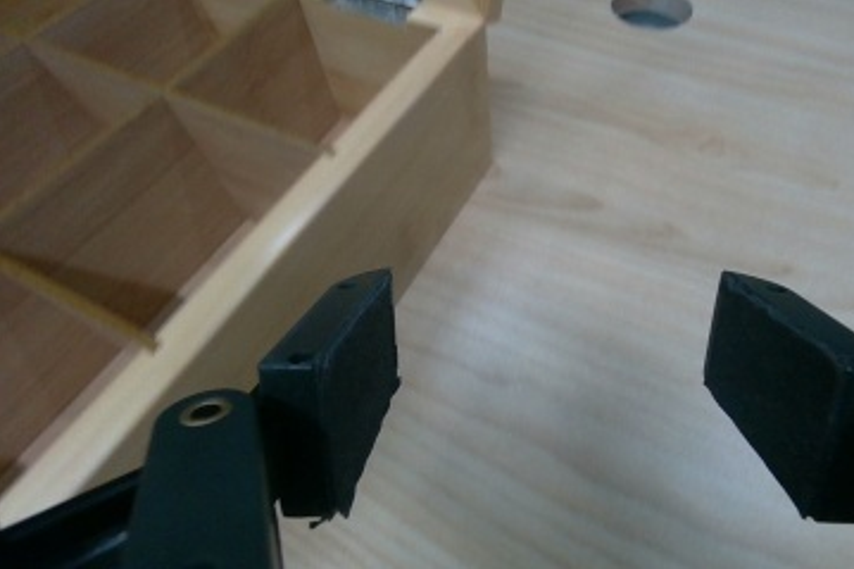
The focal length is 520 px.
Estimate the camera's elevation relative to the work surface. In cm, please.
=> 18.2
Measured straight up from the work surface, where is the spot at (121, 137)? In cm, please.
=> 7.0
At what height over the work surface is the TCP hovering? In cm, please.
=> 8.2
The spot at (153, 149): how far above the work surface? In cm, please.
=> 6.1
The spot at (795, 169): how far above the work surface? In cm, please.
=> 0.0
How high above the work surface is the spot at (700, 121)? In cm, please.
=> 0.0
